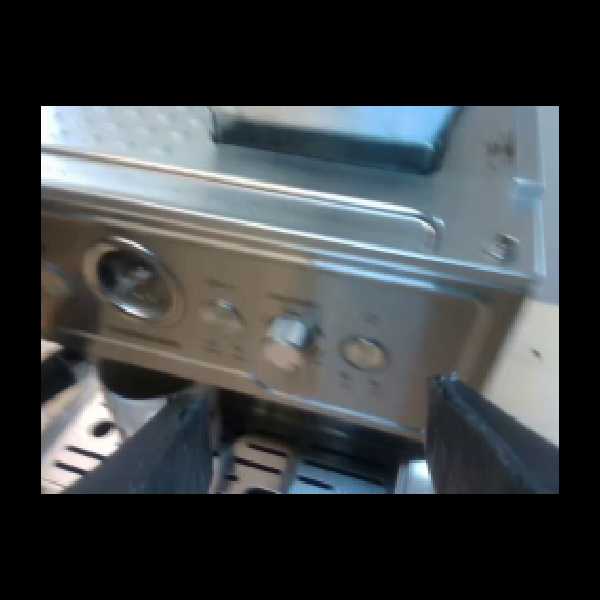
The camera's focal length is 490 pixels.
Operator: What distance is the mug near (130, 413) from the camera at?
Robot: Around 34.3 cm.
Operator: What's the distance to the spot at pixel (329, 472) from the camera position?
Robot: 40.4 cm from the camera.
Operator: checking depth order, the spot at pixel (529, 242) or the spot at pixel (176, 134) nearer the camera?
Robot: the spot at pixel (529, 242)
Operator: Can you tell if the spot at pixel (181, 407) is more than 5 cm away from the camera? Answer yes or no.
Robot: yes
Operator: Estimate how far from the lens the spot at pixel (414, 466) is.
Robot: 41.2 cm or so.
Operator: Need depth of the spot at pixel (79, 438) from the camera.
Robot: It's about 42.1 cm away.
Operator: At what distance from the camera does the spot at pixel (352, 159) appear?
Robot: It's about 22.3 cm away.
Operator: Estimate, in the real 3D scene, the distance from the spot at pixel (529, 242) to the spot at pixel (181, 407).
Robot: It comes to 13.8 cm.
